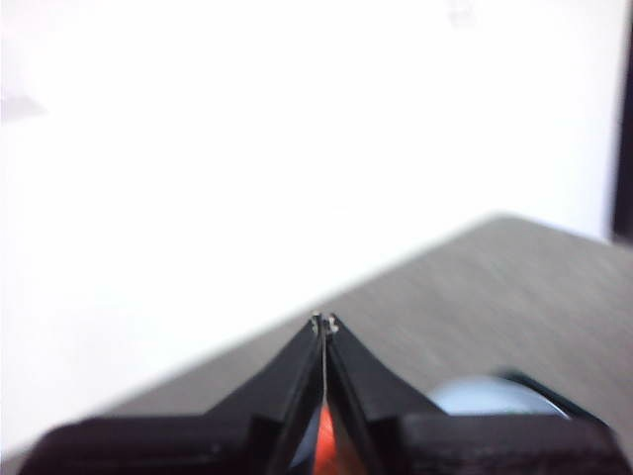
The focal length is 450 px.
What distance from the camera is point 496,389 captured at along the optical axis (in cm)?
67.5

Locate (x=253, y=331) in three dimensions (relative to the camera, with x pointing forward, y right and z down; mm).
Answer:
(876, -137, 181)

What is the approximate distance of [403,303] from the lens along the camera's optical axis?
90.9 centimetres

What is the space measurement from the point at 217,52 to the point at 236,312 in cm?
45.0

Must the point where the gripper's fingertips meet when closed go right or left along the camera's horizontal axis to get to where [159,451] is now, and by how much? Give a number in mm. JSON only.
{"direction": "left", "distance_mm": 19}

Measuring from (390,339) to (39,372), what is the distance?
56.1cm

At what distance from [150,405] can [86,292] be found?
220mm

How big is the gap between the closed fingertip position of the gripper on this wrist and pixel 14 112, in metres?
0.601

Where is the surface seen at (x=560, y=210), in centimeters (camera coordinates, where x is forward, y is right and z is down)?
(140.9, 73.7, -8.7)

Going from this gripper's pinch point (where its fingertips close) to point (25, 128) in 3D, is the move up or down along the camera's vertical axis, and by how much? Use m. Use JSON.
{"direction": "up", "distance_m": 0.166}

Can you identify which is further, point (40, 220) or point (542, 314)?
point (542, 314)

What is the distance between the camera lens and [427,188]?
1.041 metres

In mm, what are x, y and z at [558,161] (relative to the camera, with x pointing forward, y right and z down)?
(1308, 678, -221)

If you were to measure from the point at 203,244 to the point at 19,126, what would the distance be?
0.998 ft

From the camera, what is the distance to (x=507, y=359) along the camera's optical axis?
733 mm

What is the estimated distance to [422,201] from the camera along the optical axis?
3.440ft

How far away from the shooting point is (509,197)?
48.32 inches

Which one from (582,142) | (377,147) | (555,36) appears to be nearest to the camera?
(377,147)

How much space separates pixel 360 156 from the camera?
0.898 metres

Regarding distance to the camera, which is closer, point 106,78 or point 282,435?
point 282,435

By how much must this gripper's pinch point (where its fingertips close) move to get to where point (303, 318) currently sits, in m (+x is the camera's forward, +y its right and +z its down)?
(0.776, -0.042, 0.135)

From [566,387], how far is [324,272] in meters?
0.476

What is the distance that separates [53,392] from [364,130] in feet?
2.278

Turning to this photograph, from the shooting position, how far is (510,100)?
1.087 meters

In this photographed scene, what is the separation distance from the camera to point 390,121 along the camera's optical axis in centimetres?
91.2

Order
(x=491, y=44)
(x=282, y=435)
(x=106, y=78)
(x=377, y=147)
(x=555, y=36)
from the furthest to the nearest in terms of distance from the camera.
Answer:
(x=555, y=36)
(x=491, y=44)
(x=377, y=147)
(x=106, y=78)
(x=282, y=435)
